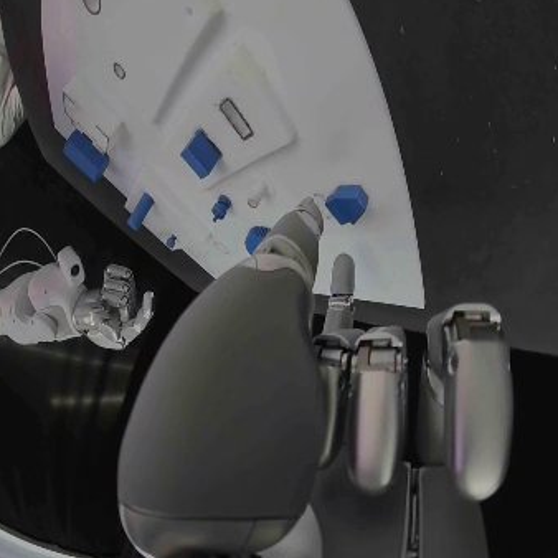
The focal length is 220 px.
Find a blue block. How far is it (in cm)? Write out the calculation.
Position in the image: (200, 154)
Opposite edges: (190, 143), (214, 167)
Size in pixels = sqrt((214 - 190)^2 + (167 - 143)^2) = 34 px
Real size ≈ 2.0 cm
Distance = focal length * real size / size in pixels = 220 * 2.0 / 34 = 12.9 cm
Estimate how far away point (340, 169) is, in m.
0.118
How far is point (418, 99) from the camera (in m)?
0.072
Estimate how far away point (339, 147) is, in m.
0.107
